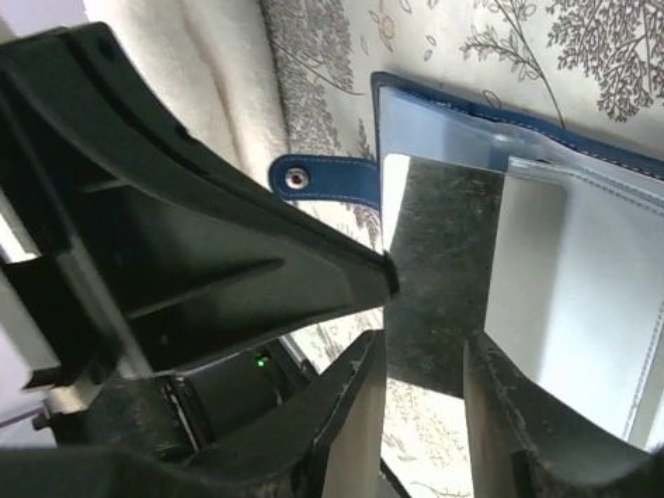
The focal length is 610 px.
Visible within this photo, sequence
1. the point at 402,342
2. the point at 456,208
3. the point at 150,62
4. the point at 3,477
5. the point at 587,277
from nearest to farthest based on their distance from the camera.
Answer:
the point at 3,477
the point at 587,277
the point at 456,208
the point at 402,342
the point at 150,62

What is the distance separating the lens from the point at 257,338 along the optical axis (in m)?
0.199

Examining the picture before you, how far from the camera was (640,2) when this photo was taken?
130 millimetres

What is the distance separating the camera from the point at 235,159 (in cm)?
33.7

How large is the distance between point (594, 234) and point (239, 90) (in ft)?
0.702

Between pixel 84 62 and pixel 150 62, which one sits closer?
pixel 84 62

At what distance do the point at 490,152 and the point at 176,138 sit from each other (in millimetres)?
96

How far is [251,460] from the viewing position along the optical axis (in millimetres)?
71

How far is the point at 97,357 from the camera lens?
192 millimetres

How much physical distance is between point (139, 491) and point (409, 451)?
30.3 cm

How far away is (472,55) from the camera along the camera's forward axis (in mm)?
186

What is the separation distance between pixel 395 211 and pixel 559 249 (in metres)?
0.053

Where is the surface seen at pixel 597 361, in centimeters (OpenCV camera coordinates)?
(7.5, 3.2, 16.2)

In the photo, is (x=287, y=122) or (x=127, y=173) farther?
(x=287, y=122)

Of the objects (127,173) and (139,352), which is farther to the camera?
(139,352)

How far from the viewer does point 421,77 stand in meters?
0.212

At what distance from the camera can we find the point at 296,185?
0.272m

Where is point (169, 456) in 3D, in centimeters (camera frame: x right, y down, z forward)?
(-9.9, 12.9, 39.3)

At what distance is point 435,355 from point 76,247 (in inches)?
4.38

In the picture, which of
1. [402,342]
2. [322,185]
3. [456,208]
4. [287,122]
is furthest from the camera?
[287,122]

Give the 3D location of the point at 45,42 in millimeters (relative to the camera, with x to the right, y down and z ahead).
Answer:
(-73, -53, 171)

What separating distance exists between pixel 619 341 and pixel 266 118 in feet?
0.726

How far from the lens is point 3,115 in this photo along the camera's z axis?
0.165 metres
